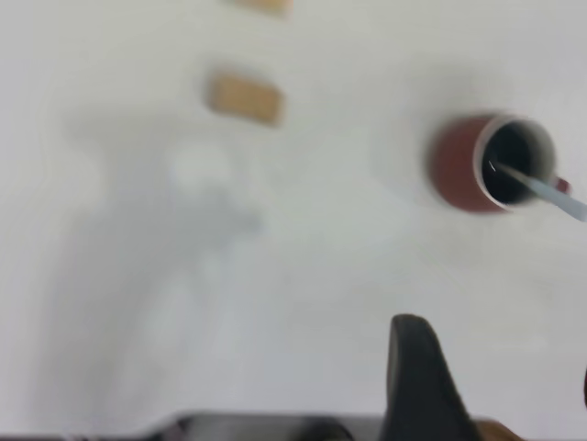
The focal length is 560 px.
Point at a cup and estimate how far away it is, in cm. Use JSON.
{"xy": [454, 165], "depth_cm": 53.1}
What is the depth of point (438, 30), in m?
0.565
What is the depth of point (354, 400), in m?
0.572
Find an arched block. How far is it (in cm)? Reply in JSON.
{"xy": [245, 97], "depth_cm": 49.6}
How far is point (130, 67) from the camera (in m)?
0.505
